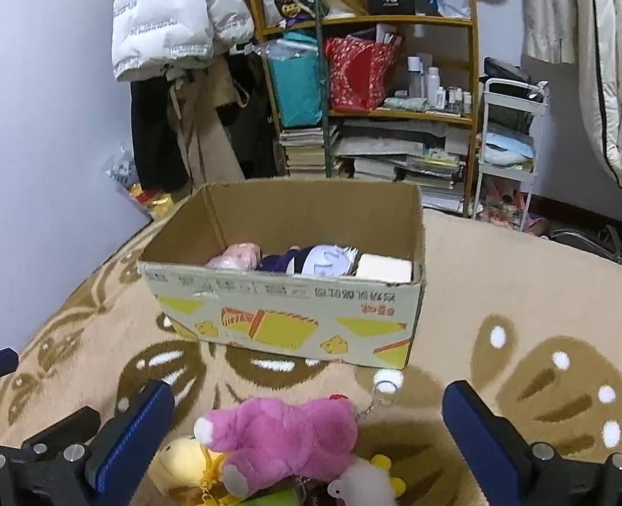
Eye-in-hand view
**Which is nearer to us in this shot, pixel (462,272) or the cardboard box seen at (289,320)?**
the cardboard box seen at (289,320)

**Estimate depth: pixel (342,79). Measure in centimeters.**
It's about 93.1 centimeters away.

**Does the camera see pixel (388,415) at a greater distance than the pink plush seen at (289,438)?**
yes

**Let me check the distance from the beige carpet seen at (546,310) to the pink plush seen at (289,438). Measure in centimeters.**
Straight line: 31.3 centimeters.

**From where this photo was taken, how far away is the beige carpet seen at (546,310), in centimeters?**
It's roughly 29.5 centimeters from the lens.

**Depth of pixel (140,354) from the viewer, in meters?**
About 0.321 meters.

